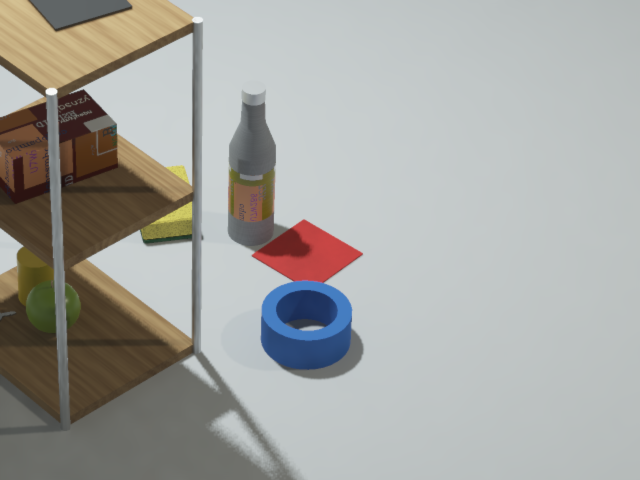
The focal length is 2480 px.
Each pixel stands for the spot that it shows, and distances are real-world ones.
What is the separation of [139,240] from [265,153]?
0.216 meters

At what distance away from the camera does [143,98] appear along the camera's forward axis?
11.292 feet

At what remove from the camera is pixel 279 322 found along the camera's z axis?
3015 mm

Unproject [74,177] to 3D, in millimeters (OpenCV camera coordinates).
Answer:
(-285, -73, 2876)

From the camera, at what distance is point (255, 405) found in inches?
116.91

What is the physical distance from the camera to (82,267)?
3.135 m

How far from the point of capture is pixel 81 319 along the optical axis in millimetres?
3058

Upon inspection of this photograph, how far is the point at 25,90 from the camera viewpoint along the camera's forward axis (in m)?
3.447

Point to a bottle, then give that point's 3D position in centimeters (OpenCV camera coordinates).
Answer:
(252, 171), at (-8.5, -8.6, 312.4)

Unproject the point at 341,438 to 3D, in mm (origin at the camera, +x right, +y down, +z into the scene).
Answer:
(25, 235, 2931)

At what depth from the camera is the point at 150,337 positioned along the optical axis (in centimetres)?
303.7

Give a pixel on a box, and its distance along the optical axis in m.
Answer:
(77, 146), 2.851 m

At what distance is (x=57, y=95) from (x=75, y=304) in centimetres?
45.0

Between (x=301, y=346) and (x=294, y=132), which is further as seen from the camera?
(x=294, y=132)

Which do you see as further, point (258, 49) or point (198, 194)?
point (258, 49)

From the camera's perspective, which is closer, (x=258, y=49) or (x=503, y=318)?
(x=503, y=318)

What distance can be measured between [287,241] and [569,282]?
0.367 metres

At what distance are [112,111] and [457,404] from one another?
2.394 ft

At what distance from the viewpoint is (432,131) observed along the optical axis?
11.174ft
